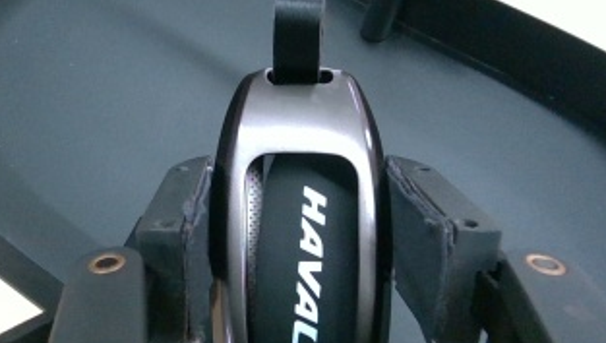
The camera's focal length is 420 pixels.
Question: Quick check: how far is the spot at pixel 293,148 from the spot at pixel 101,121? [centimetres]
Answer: ~9.8 centimetres

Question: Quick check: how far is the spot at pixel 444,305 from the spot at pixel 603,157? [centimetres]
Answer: ~12.5 centimetres

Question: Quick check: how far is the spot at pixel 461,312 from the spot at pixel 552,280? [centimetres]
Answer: ~1.6 centimetres

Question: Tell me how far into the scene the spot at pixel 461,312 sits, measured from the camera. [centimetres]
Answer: ~7.7 centimetres

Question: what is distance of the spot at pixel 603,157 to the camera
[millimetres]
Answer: ~164 millimetres

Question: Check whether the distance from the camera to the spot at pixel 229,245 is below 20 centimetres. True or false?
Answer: True

